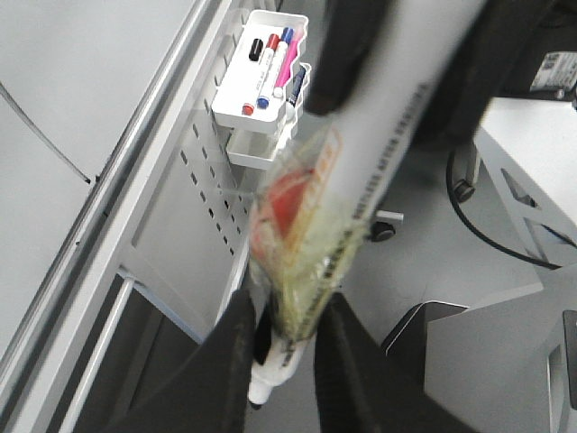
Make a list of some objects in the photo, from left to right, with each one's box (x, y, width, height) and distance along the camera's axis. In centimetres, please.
1. white metal pegboard: [132, 7, 122, 331]; 56.3 cm
2. white plastic tray: [212, 10, 96, 124]; 57.1 cm
3. red marker: [242, 33, 37, 82]; 61.1 cm
4. blue marker: [257, 27, 37, 81]; 58.3 cm
5. pink marker: [273, 34, 28, 64]; 59.7 cm

